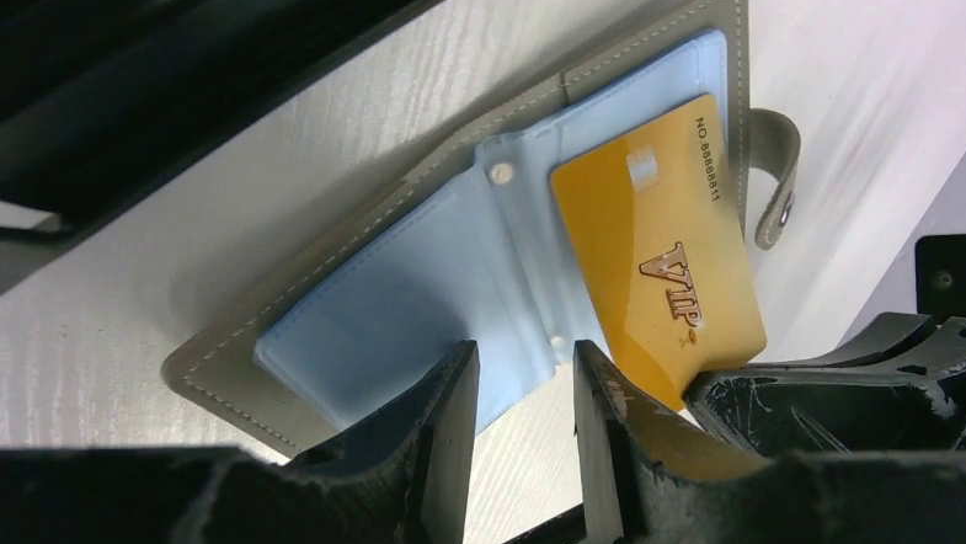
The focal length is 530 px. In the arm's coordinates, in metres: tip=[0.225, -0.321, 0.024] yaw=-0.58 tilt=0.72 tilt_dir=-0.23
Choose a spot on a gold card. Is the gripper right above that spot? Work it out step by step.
Gold card: at (646, 190)
Spot straight below the gripper: (504, 334)
Gap right in the image ≈ 0.039 m
Gap up in the image ≈ 0.040 m
Image right, in the arm's axes = (cos(yaw), sin(yaw)) = (cos(-0.58), sin(-0.58)) = (0.836, -0.548)
Image up, in the arm's axes = (-sin(yaw), cos(yaw)) = (0.548, 0.836)
Move = gap right * image right + gap up * image up = 0.039 * (0.836, -0.548) + 0.040 * (0.548, 0.836) = (0.055, 0.012) m
Goal = tip + move = (0.225, -0.321) + (0.055, 0.012) = (0.280, -0.309) m
Length of the move = sqrt(0.055^2 + 0.012^2) = 0.056 m
Lined up (within 0.02 m)? 0.056 >= 0.02, so no
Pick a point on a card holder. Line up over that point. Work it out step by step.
Card holder: at (465, 275)
Spot straight below the gripper: (504, 334)
Gap right in the image ≈ -0.009 m
Gap up in the image ≈ 0.025 m
Image right, in the arm's axes = (cos(yaw), sin(yaw)) = (cos(-0.58), sin(-0.58)) = (0.836, -0.548)
Image up, in the arm's axes = (-sin(yaw), cos(yaw)) = (0.548, 0.836)
Move = gap right * image right + gap up * image up = -0.009 * (0.836, -0.548) + 0.025 * (0.548, 0.836) = (0.006, 0.026) m
Goal = tip + move = (0.225, -0.321) + (0.006, 0.026) = (0.231, -0.295) m
Length of the move = sqrt(0.006^2 + 0.026^2) = 0.027 m
Lined up before the move (within 0.02 m)? 0.027 >= 0.02, so no
